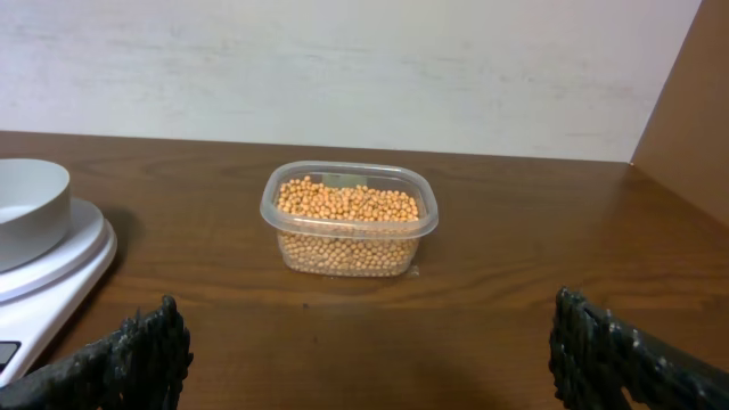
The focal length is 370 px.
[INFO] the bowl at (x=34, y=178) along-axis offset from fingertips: 22.6 cm.
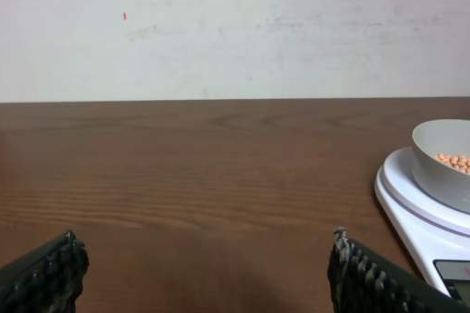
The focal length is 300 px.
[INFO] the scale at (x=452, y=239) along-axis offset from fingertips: 13.0 cm.
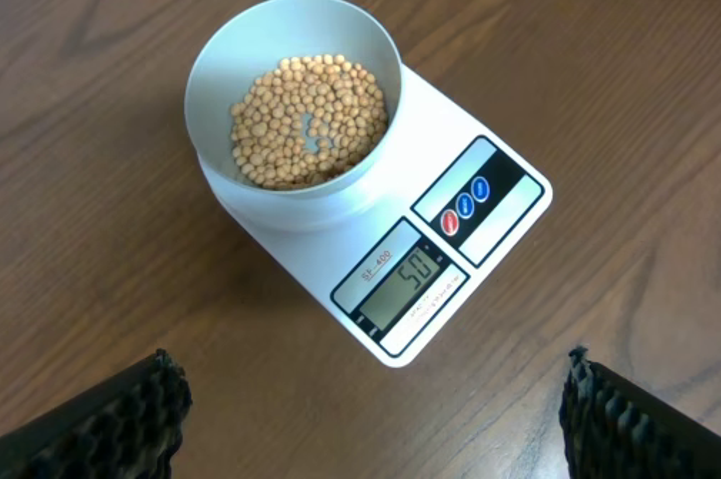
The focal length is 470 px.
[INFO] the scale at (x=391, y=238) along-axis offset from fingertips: 18.1 cm.
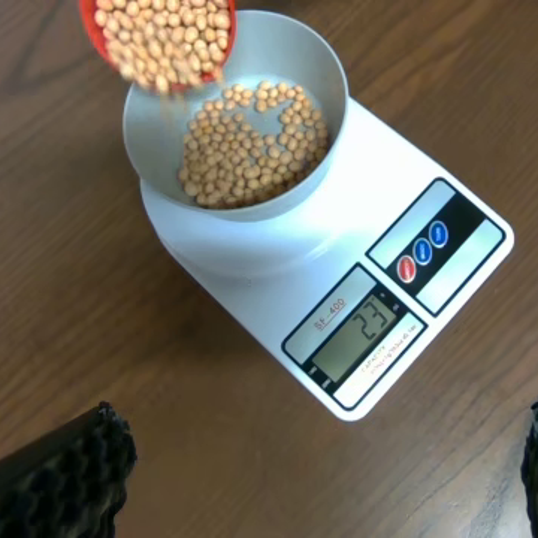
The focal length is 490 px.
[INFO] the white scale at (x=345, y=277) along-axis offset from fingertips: 18.4 cm.
